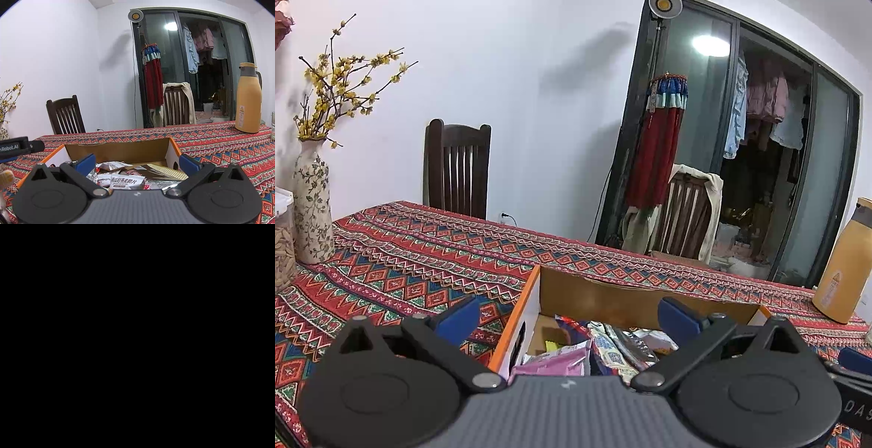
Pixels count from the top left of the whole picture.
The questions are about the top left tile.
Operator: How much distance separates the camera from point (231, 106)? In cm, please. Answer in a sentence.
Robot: Point (231, 106) is at a depth of 189 centimeters.
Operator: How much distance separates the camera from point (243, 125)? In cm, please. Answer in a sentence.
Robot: Point (243, 125) is at a depth of 43 centimeters.
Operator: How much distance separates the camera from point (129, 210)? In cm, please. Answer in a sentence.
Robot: Point (129, 210) is at a depth of 4 centimeters.
